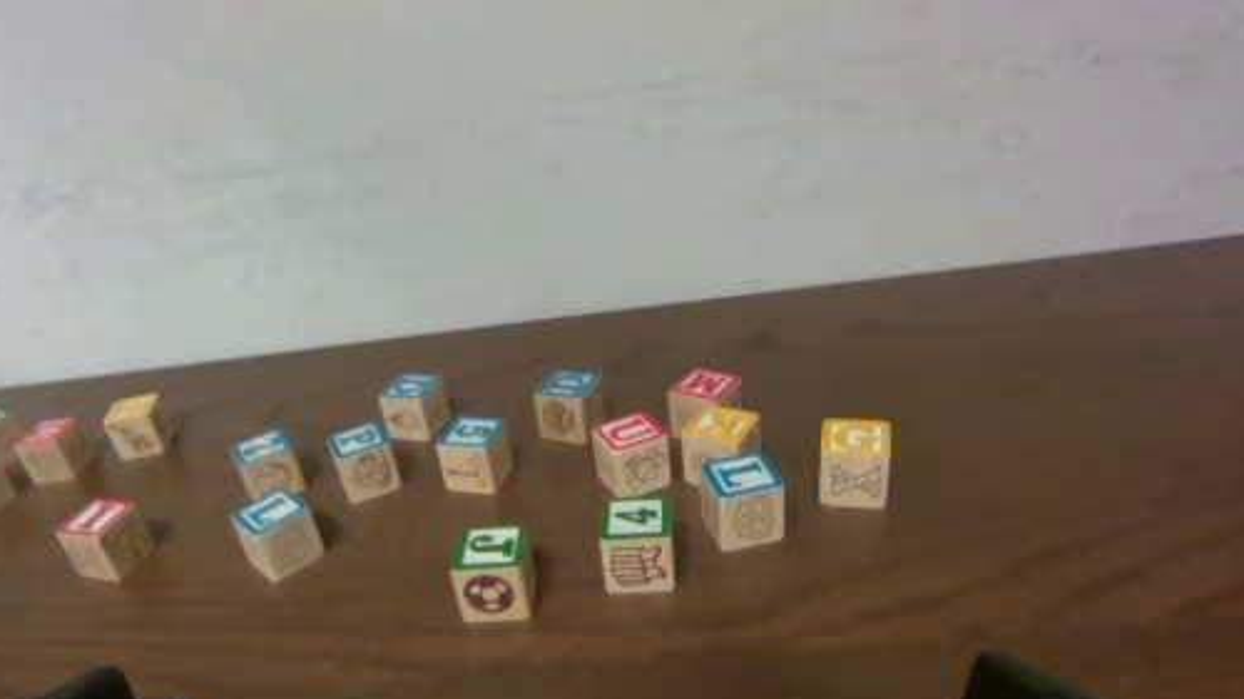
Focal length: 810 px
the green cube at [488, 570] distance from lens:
33.5 cm
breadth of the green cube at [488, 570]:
3.3 cm
